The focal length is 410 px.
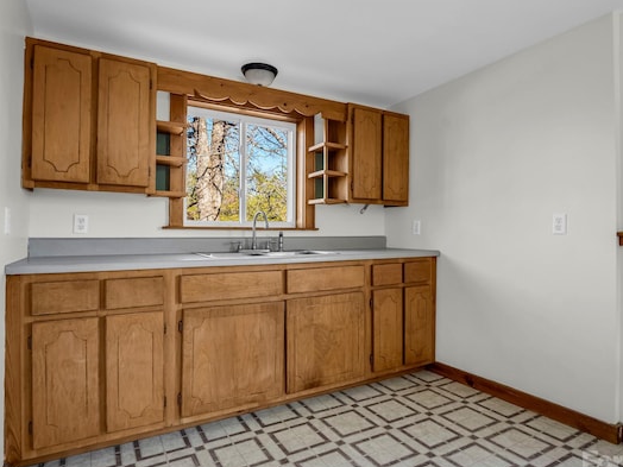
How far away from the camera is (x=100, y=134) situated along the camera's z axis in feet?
7.60

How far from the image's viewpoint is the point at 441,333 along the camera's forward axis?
3199 millimetres

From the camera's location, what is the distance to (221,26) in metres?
2.36

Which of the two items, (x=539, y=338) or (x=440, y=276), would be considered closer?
(x=539, y=338)

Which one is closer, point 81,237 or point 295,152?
point 81,237

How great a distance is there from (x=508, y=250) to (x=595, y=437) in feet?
3.74

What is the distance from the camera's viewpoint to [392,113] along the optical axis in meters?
3.42

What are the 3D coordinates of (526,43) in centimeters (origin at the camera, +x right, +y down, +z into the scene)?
(134, -118, 252)

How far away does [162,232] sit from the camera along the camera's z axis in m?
2.80

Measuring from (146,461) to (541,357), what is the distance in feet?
7.46

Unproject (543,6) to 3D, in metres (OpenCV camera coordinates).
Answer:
(1.21, -1.18, 2.12)

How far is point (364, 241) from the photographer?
12.1ft

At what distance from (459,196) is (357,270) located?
0.97 m

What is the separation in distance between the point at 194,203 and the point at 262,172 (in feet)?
1.99

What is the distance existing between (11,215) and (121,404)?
1038 millimetres

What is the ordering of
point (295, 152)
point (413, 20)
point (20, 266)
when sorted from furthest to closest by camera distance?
point (295, 152), point (413, 20), point (20, 266)

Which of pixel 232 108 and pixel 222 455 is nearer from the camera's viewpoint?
pixel 222 455

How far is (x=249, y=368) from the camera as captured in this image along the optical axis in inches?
95.8

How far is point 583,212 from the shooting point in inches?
88.7

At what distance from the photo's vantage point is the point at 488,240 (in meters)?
2.82

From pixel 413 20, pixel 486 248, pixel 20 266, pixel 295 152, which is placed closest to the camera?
pixel 20 266

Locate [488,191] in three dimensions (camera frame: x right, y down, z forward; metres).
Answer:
(1.23, -0.29, 2.82)

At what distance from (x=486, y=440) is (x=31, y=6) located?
3.30 m
